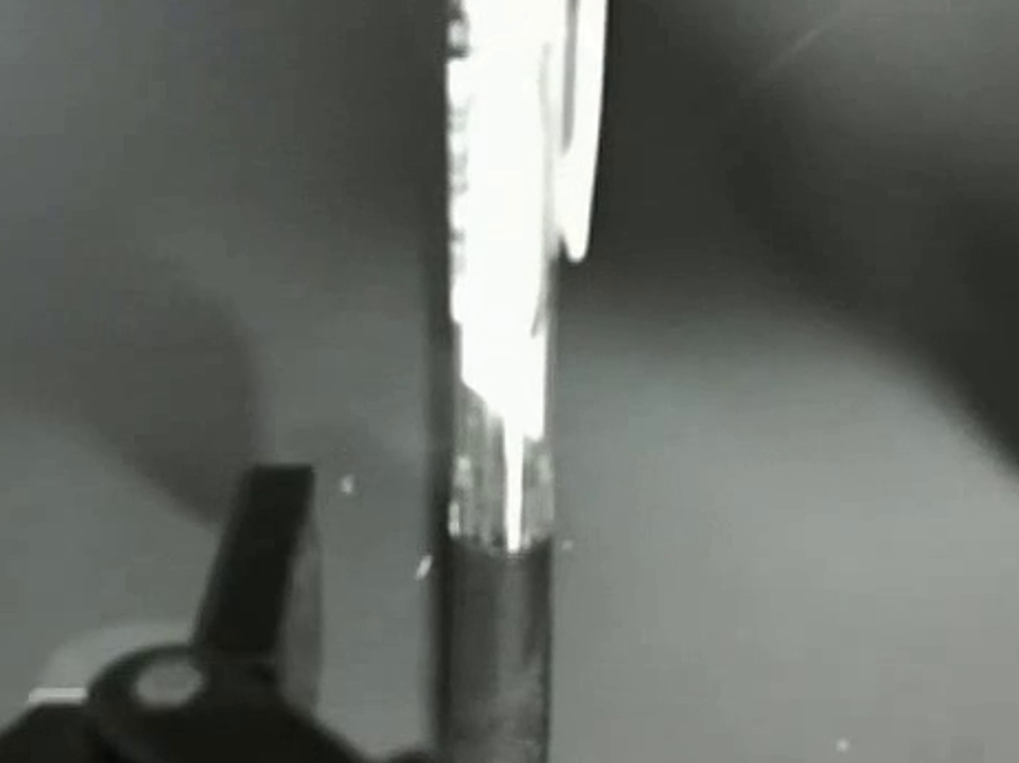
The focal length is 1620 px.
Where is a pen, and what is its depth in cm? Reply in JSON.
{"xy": [526, 38], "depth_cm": 15.4}
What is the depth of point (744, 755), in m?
0.19
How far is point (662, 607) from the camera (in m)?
0.18
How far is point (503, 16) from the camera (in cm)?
15.4
